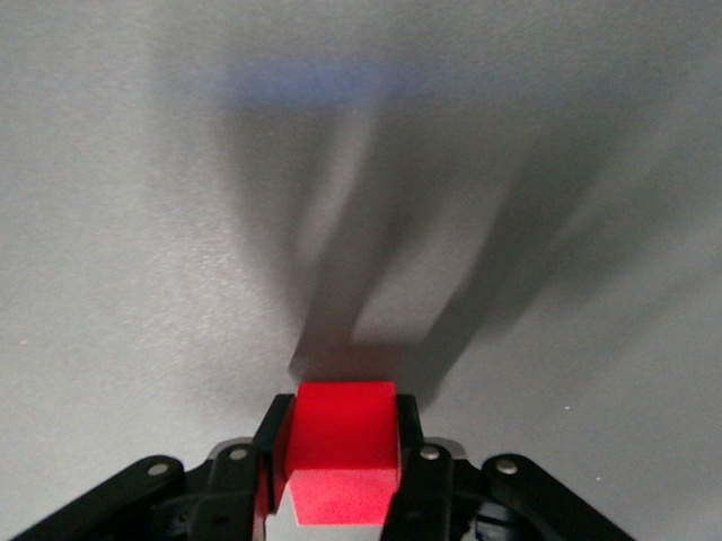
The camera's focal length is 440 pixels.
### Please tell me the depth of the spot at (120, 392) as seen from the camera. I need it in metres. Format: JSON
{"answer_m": 0.16}

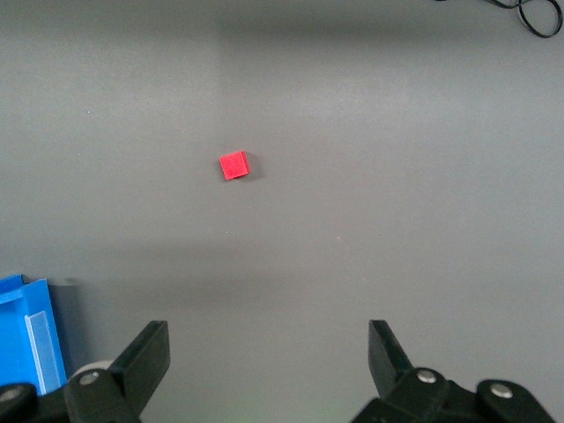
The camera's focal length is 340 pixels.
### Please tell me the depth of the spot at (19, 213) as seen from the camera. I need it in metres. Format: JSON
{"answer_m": 0.58}

